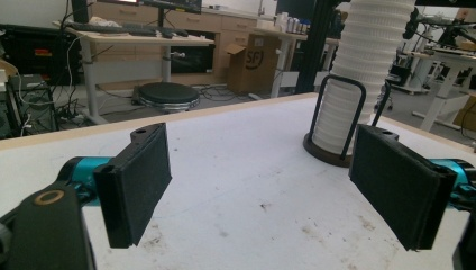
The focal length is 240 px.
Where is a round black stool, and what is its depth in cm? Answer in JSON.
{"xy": [172, 97], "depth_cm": 118.3}
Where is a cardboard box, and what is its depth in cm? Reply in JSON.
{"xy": [253, 59], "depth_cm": 259.4}
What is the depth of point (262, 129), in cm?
46.1
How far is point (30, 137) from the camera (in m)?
0.329
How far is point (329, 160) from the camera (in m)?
0.374
